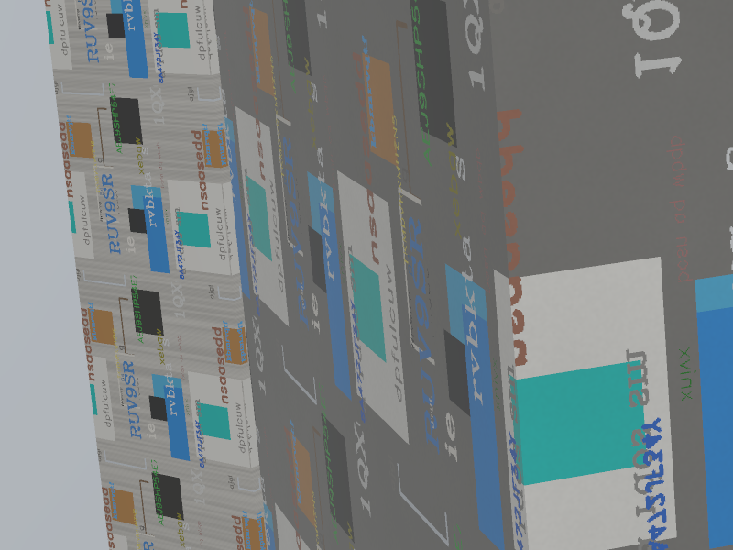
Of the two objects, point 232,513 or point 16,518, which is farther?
point 16,518

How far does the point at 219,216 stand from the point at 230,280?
0.055 feet

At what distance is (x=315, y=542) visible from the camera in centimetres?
47.8

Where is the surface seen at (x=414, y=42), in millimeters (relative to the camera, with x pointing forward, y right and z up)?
(347, 7, 36)

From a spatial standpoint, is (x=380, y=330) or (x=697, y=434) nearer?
(x=697, y=434)

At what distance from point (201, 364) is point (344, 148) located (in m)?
0.199

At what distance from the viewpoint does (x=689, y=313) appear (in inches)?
12.80

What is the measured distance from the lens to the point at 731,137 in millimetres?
321

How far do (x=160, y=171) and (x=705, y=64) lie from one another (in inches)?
11.22

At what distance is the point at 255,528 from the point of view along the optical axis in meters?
0.592

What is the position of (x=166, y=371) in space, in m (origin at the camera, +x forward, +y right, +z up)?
(0.601, -0.053, -0.026)

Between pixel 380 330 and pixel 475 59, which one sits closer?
pixel 475 59

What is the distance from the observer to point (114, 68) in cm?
58.7

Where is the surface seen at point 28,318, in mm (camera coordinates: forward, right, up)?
(1029, -154, -20)

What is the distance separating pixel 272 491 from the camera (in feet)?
1.703

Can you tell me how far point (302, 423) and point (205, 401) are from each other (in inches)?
4.85

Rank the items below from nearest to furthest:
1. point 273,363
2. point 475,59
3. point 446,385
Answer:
1. point 475,59
2. point 446,385
3. point 273,363

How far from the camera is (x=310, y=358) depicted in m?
0.457

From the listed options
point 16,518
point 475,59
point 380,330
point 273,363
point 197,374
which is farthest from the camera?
point 16,518

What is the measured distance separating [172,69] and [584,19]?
27.3cm

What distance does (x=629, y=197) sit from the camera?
319mm

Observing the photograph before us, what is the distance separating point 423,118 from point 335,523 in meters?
0.131

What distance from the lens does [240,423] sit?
23.09 inches
